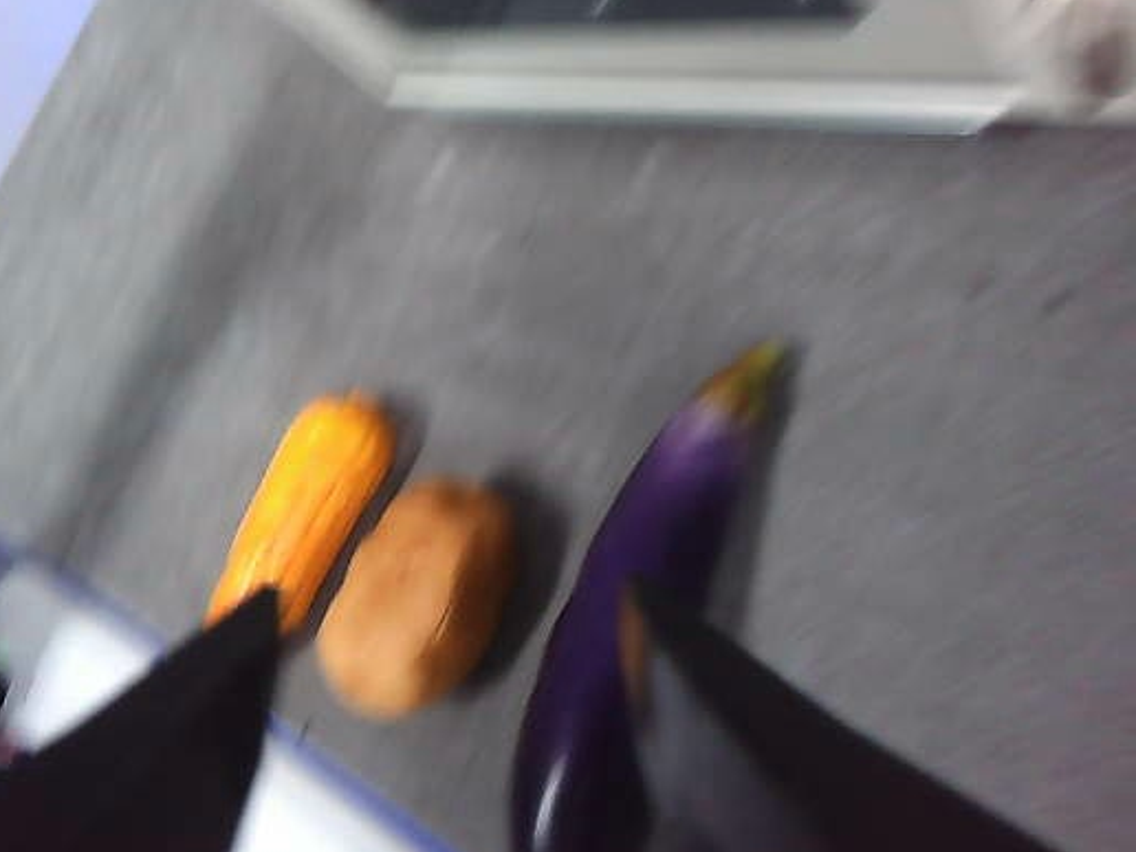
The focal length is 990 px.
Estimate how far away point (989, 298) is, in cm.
32.4
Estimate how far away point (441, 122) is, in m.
0.52
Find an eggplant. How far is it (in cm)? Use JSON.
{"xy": [580, 806], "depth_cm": 29.8}
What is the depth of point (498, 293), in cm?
44.9
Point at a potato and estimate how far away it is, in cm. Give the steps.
Location: (414, 613)
Edge pixels: (368, 714), (473, 484)
Size in the image = √((473 - 368)² + (714 - 484)²) = 253 px
Actual size ≈ 9.2 cm
Distance = focal length × actual size / size in the image = 990 × 9.2 / 253 = 36.0 cm
